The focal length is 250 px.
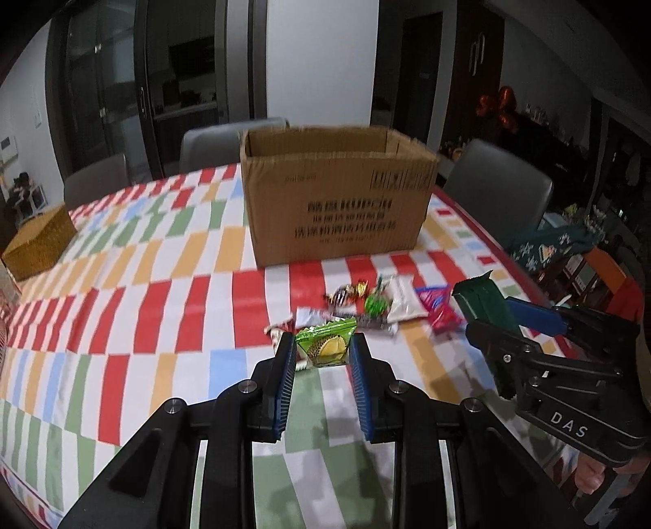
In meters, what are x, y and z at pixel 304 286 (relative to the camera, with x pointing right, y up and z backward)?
(-0.022, -0.011, -0.305)

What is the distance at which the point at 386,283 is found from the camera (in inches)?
11.17

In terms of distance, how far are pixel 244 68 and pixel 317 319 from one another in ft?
4.876

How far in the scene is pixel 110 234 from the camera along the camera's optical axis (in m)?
0.386

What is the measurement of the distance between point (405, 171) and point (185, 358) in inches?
12.47

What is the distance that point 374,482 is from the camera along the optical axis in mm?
150

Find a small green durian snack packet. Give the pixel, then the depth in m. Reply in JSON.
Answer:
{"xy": [326, 344], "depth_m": 0.122}

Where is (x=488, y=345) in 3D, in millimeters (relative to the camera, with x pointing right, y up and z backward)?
(100, -41, -123)

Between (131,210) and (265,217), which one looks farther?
(131,210)

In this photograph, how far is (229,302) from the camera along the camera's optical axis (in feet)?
0.927

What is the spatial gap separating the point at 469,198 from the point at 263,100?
43.82 inches

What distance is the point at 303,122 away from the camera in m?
1.204

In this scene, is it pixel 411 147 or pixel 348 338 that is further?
pixel 411 147

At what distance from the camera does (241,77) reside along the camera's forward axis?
3.400ft

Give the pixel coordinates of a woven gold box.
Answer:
(39, 244)

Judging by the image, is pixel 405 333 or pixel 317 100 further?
pixel 317 100

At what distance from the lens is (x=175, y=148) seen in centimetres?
266.8

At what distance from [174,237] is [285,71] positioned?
3.829ft

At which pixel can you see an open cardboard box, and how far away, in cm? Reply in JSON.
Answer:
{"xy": [338, 204], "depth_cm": 27.5}

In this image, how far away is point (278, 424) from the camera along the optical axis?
0.209 ft
